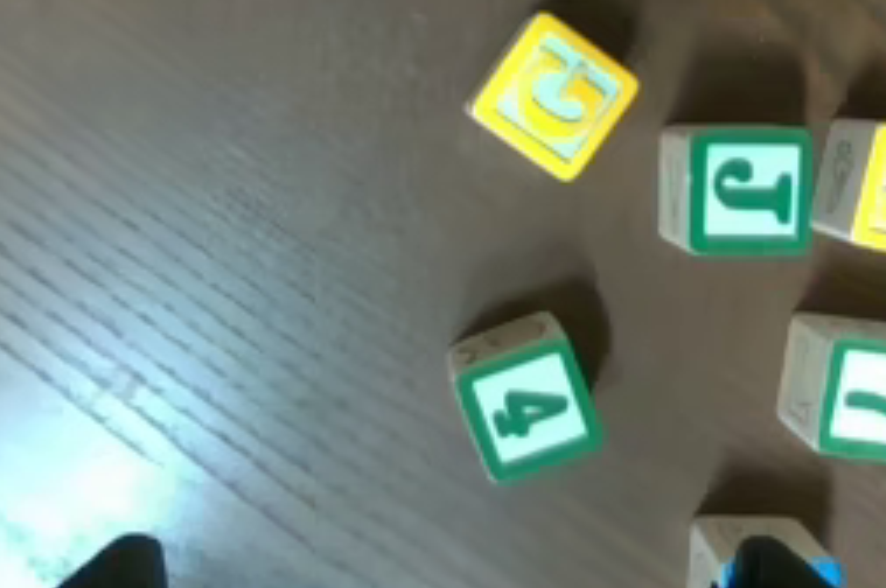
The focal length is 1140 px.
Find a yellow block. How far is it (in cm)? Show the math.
Position in the image: (555, 96)
Opposite edges: (516, 150), (591, 44)
Apparent size = √((591 - 516)² + (150 - 44)²) = 130 px
Real size ≈ 3.0 cm
Depth = focal length · real size / apparent size = 1140 · 3.0 / 130 = 26.3 cm
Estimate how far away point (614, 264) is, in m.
0.303
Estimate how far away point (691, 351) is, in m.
0.306
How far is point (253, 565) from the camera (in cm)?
30.8
